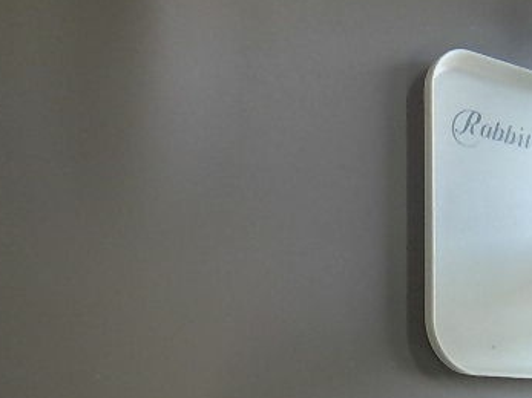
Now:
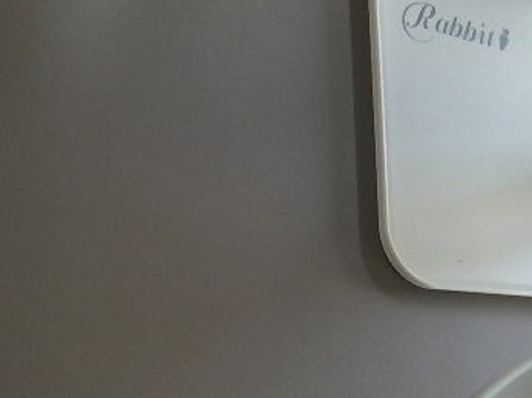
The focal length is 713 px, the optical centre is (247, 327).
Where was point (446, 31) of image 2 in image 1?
[490, 135]
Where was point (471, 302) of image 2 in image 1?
[502, 384]
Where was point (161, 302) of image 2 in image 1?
[240, 390]
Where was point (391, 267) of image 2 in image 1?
[434, 354]
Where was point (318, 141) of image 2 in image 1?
[375, 241]
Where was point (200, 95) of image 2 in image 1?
[277, 202]
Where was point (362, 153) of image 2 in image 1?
[413, 251]
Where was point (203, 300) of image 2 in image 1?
[274, 388]
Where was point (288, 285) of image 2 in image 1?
[347, 372]
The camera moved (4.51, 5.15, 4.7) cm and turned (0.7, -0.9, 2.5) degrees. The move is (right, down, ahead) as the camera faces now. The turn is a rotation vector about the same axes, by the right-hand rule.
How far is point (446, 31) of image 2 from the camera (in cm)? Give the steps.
Same point in image 1: (490, 135)
Lens distortion: small
Without the rotation = (490, 135) rotated by (-0.7, 0.9, -2.5) degrees = (493, 133)
Disparity in y = 133 - 31 = 102 px
Pixels from centre = 133 - 327 = -194 px
Depth = (focal length · move down - pixels from centre · move ahead) / disparity = (713 · 5.15 - (-194) · 4.7) / 102 = (3671.95 - (-911.8)) / 102 = 4583.75 / 102 = 44.9 cm
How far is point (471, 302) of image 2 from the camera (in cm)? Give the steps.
Same point in image 1: (502, 384)
Lens distortion: small
Without the rotation = (502, 384) rotated by (-0.7, 0.9, -2.5) degrees = (517, 382)
Disparity in y = 382 - 302 = 80 px
Pixels from centre = 382 - 327 = 55 px
Depth = (focal length · move down - pixels from centre · move ahead) / disparity = (713 · 5.15 - 55 · 4.7) / 80 = (3671.95 - 258.5) / 80 = 3413.45 / 80 = 42.7 cm
